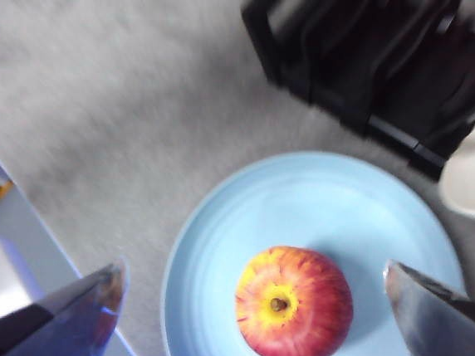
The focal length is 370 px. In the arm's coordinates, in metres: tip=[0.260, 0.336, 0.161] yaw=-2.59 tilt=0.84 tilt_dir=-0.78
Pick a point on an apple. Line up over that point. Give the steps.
Apple: pixel (294, 304)
Spot straight below the gripper: (293, 304)
Offset right in the picture ~ 0.000 m
Offset up in the picture ~ 0.000 m
Picture right, in the arm's axes = (cos(yaw), sin(yaw)) = (cos(-2.59), sin(-2.59)) = (-0.852, -0.524)
Picture up, in the arm's axes = (-sin(yaw), cos(yaw)) = (0.524, -0.852)
Move = offset right * picture right + offset up * picture up = 0.000 * (-0.852, -0.524) + 0.000 * (0.524, -0.852) = (0.000, 0.000) m
Goal = tip + move = (0.260, 0.336) + (0.000, 0.000) = (0.260, 0.336) m
Length of the move = sqrt(0.000**2 + 0.000**2) = 0.000 m
Lined up before moving (within 0.02 m)? 0.000 < 0.02, so yes
